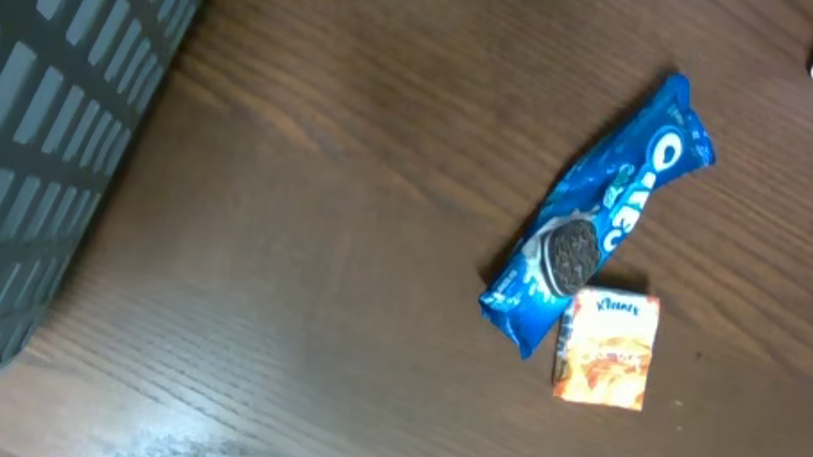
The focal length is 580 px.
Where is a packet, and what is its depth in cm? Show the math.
Pixel: (658, 147)
Opposite edges: (493, 321), (692, 112)
Apparent span = √((692 − 493)² + (321 − 112)²) = 289 px
Real span ≈ 17.7 cm
Depth = focal length × real span / apparent span = 580 × 17.7 / 289 = 35.5 cm
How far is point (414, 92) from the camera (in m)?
0.361
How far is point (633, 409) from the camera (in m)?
0.397
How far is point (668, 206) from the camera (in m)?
0.387
